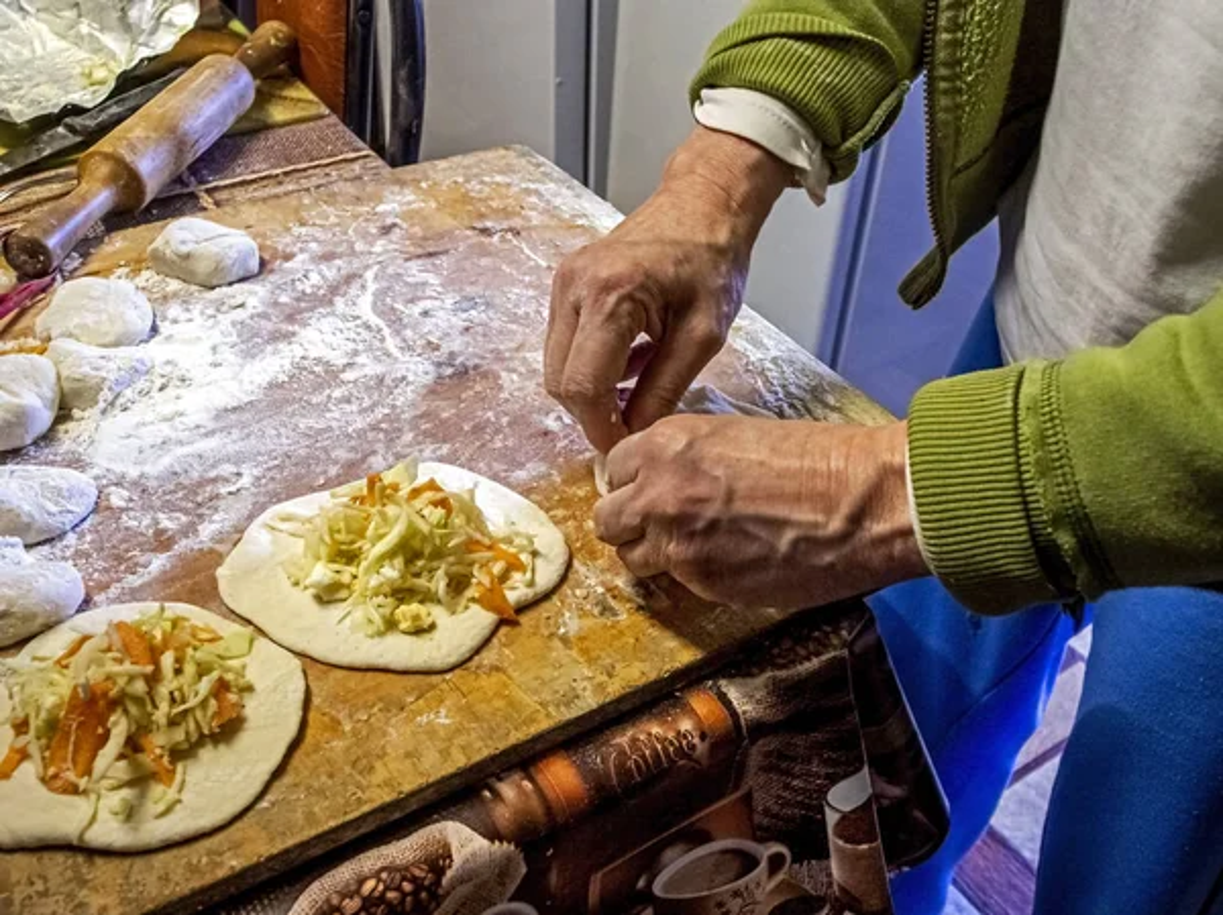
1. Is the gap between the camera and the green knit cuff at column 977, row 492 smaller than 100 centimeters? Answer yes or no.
yes
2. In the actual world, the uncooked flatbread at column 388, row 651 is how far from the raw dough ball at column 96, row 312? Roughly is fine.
28 centimeters
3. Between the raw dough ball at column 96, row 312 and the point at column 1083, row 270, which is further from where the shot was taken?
the raw dough ball at column 96, row 312
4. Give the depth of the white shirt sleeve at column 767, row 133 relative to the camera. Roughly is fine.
76 centimeters
